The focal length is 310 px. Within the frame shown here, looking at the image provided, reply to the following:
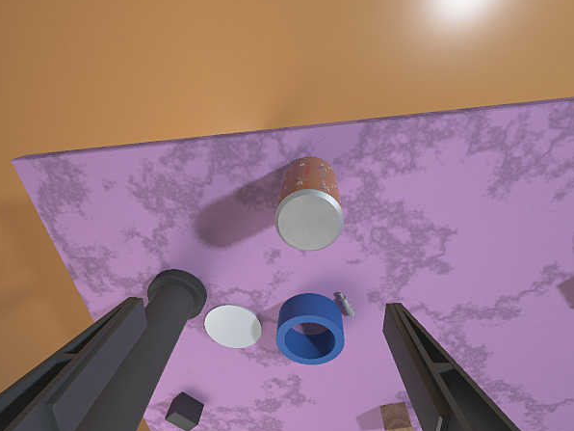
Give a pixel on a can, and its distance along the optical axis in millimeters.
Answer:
(309,205), 281 millimeters

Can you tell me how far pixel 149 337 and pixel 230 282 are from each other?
143 mm

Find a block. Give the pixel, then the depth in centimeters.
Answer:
(184,412), 58.3 centimeters

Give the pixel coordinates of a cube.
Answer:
[398, 423]

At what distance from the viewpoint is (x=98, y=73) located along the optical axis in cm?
124.2

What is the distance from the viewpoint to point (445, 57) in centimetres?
112.5

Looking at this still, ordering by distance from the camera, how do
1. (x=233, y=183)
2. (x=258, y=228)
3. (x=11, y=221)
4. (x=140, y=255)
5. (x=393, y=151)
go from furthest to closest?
(x=11, y=221)
(x=140, y=255)
(x=258, y=228)
(x=233, y=183)
(x=393, y=151)

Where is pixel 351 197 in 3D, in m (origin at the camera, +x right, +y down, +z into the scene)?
(0.084, -0.024, 0.404)

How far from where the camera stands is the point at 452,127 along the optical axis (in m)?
0.357

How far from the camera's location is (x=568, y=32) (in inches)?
41.95

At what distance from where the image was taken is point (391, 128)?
363 mm

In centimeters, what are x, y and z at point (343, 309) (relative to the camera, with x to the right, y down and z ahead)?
(9.0, 15.0, 48.7)

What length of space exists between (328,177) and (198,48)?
1.102 m

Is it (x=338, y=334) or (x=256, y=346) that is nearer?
(x=338, y=334)

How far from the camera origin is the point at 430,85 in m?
1.168

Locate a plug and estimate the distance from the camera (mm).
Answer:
(347, 305), 468 mm

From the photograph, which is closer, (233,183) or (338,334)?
(233,183)

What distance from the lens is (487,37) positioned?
3.574 feet

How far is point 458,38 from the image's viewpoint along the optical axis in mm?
1097

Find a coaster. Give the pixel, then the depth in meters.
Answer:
(233, 326), 0.515 meters

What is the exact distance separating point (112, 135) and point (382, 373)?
1.384 m

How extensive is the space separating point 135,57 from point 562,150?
1355 millimetres
